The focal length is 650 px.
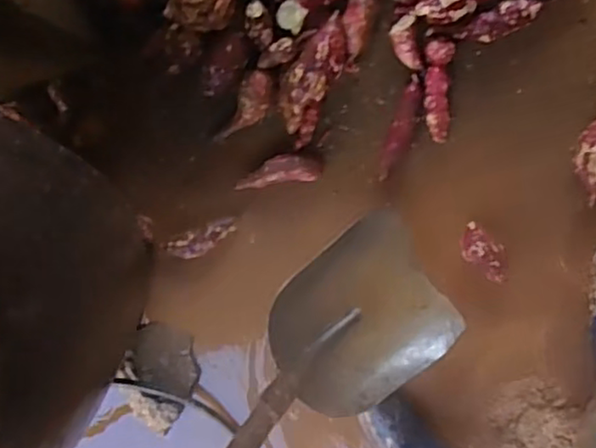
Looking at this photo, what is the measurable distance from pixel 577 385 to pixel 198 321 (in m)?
0.696

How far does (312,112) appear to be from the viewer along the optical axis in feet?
3.833

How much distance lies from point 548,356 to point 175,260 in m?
0.708

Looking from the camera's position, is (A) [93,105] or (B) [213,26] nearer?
(B) [213,26]

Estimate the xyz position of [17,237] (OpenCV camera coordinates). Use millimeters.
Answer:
(-285, 13, 661)

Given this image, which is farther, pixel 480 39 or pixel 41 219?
pixel 480 39

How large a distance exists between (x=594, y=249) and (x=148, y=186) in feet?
2.761

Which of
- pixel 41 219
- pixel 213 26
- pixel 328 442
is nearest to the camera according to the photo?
pixel 41 219

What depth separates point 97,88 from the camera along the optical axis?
4.027 ft

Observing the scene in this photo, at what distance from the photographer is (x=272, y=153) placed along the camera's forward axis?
3.975 ft

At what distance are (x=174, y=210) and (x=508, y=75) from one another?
0.685m

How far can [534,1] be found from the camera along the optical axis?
1084 millimetres

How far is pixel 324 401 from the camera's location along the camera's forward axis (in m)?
0.984

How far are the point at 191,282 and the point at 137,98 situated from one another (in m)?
0.366

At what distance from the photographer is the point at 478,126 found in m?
1.164

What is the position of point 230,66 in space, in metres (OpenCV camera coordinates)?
(-0.119, -0.277, 1.131)

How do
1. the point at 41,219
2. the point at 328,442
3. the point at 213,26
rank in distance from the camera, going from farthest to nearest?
the point at 328,442 → the point at 213,26 → the point at 41,219

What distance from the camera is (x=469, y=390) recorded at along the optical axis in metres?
1.182

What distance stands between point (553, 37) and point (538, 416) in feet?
2.160

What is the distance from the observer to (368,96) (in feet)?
3.876

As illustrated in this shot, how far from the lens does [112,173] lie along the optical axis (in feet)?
4.258

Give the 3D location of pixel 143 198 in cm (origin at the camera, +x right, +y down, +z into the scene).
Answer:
(-31.3, -5.1, 131.3)

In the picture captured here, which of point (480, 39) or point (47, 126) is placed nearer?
point (480, 39)
